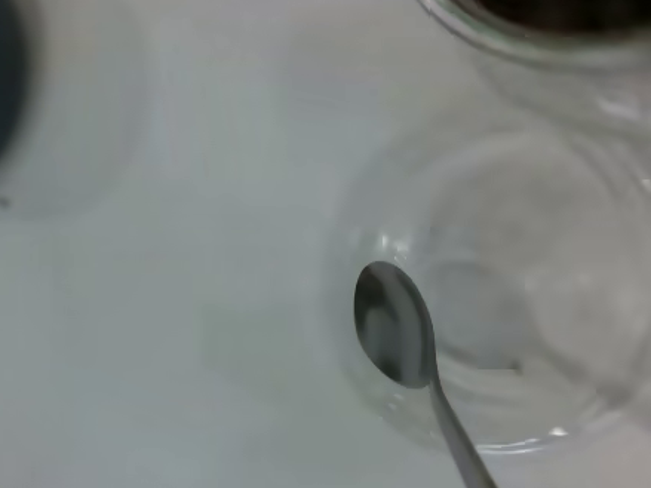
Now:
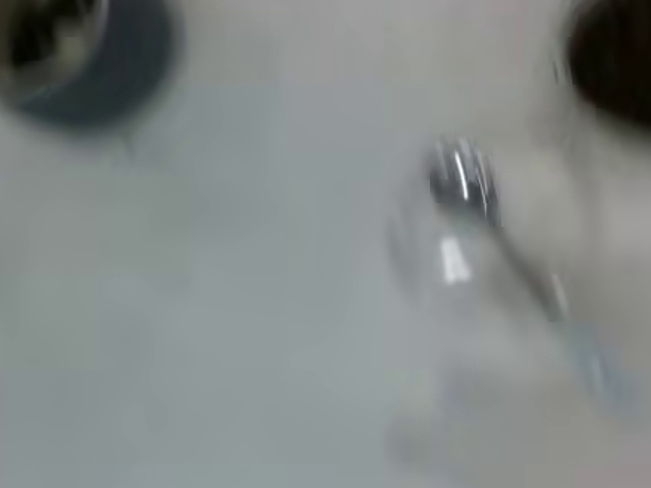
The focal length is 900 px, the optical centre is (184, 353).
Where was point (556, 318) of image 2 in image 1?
[630, 396]
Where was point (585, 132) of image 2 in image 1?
[639, 47]
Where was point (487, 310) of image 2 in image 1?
[504, 388]
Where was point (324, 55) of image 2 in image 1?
[220, 12]
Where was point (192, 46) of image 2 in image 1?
[69, 41]
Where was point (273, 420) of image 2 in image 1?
out of view
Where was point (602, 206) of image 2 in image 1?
out of view
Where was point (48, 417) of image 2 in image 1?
out of view
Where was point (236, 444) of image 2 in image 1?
out of view
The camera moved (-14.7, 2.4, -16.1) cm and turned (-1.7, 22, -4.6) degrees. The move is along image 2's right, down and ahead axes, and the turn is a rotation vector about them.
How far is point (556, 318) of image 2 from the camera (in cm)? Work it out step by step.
Same point in image 1: (630, 396)
Lens distortion: small
Without the rotation = (630, 396) rotated by (1.7, -22, 4.6) degrees = (249, 385)
Shift in x = 249 − 556 = -307 px
Pixels from centre = 249 − 184 = 65 px
Depth = (focal length × move right − pixels from centre × move ahead) / shift = (900 × (-14.7) − 65 × (-16.1)) / (-307) = (-13230 − (-1046.5)) / (-307) = -12183.5 / (-307) = 39.7 cm
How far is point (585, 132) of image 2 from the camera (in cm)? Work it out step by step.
Same point in image 1: (639, 47)
Lens distortion: small
Without the rotation = (639, 47) rotated by (1.7, -22, 4.6) degrees = (283, 73)
Shift in x = 283 − 585 = -302 px
Pixels from centre = 283 − 184 = 99 px
Depth = (focal length × move right − pixels from centre × move ahead) / shift = (900 × (-14.7) − 99 × (-16.1)) / (-302) = (-13230 − (-1593.9)) / (-302) = -11636.1 / (-302) = 38.5 cm
